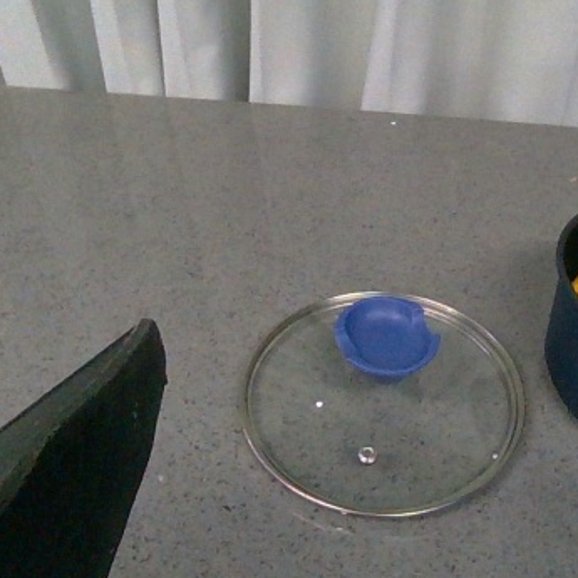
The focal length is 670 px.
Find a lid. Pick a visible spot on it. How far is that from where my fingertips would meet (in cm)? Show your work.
Where the fingertips would meet: pixel (421, 348), depth ≈ 10.2 cm
Lid: pixel (362, 441), depth ≈ 37.4 cm
Ahead = object depth - fingertip depth = 37.4 - 10.2 = 27.2 cm
Right of the fingertips ≈ -0.9 cm
Down from the fingertips ≈ 11.0 cm
Straight-line distance = √(ahead² + right² + down²) = √(27.2² + (-0.9)² + 11.0²) = 29.4 cm
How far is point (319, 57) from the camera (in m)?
0.729
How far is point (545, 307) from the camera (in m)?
0.475
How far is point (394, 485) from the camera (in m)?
0.352
